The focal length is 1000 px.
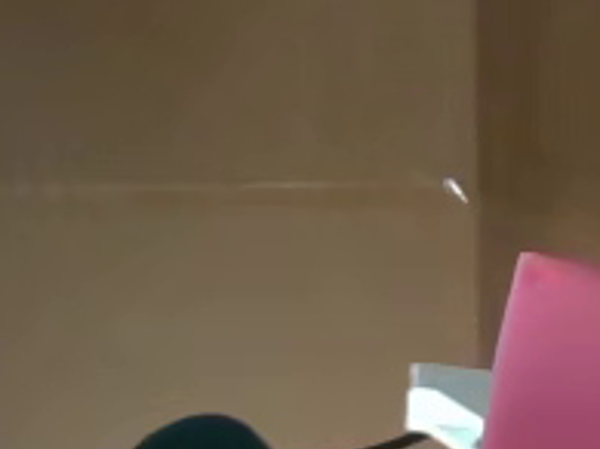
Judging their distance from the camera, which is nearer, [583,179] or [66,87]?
[583,179]

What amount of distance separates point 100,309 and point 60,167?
0.493ft

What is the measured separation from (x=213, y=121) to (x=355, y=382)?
12.51 inches

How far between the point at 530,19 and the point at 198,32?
0.376 metres

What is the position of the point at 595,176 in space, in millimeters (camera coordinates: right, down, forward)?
(204, -34, 671)

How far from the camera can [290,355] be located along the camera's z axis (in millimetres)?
1100

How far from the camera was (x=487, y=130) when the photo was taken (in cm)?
102.9

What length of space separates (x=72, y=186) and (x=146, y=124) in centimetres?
9.8

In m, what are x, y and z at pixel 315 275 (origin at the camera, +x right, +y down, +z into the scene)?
(0.021, 0.056, 1.093)

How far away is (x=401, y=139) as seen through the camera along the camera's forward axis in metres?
1.082

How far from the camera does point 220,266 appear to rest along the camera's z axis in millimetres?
1092

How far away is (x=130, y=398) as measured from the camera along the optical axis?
110.0 cm

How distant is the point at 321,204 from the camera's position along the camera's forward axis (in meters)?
1.087

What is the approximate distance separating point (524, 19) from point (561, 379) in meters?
0.717

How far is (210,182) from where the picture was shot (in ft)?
3.562

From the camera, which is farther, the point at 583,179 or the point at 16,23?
the point at 16,23

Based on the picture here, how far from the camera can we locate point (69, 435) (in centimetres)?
110.1

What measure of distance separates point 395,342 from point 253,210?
209 millimetres

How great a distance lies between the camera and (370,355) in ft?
3.612

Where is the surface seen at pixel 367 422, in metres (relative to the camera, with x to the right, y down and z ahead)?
(0.077, 0.221, 1.107)
